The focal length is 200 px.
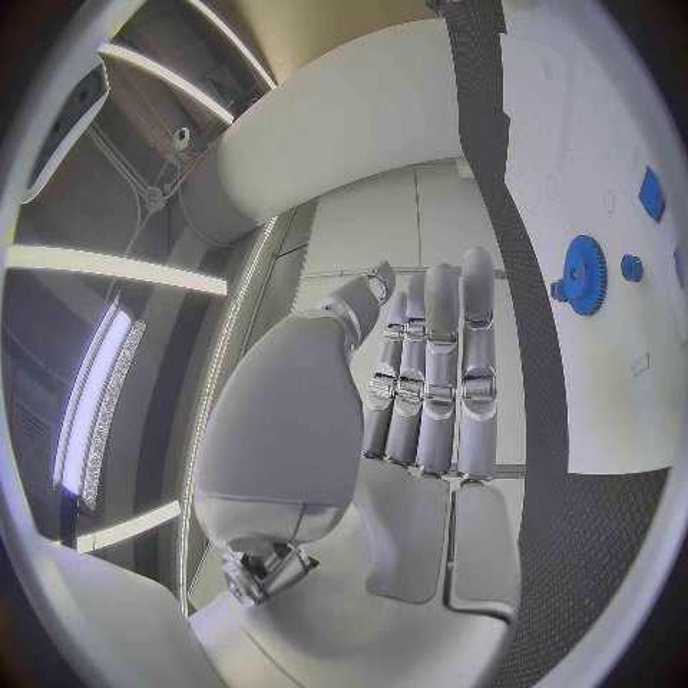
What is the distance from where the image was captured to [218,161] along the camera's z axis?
1146 mm

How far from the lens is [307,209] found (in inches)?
83.88

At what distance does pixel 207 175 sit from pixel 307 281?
128.2cm

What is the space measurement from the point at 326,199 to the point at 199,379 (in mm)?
1660

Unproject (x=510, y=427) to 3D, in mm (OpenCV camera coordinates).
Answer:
(770, 310, 696)

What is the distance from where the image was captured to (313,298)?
50.61 inches

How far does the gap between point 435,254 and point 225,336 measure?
183.5cm

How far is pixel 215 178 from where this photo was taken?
4.074 feet

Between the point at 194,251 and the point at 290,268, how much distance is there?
102.2 cm

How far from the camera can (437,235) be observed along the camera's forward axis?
111.2cm

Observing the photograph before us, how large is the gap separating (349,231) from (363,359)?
2.695ft

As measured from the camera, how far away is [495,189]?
0.992 feet

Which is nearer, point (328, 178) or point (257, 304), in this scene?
point (328, 178)

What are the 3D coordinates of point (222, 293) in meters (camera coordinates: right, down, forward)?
(-0.954, -0.323, 1.299)

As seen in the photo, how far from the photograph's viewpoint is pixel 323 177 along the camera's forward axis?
1.300 m

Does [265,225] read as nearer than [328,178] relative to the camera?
No

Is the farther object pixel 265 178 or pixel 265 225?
pixel 265 225

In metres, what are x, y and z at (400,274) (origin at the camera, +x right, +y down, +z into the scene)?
(0.319, -0.342, 1.114)

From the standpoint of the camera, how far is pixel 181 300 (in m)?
1.375

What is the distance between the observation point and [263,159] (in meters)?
1.172

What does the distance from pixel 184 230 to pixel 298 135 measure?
1.301m
